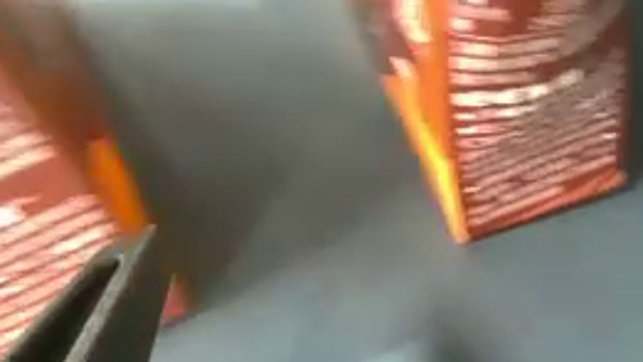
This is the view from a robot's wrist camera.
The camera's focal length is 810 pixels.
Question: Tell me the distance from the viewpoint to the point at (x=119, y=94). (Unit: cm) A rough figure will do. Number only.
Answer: 25

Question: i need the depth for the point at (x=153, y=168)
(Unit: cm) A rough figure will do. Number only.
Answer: 23

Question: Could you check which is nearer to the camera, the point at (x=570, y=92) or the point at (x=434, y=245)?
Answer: point at (x=570, y=92)

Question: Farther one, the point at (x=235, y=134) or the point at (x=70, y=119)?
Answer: point at (x=235, y=134)

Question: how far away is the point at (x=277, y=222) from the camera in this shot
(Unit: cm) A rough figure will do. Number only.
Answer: 21

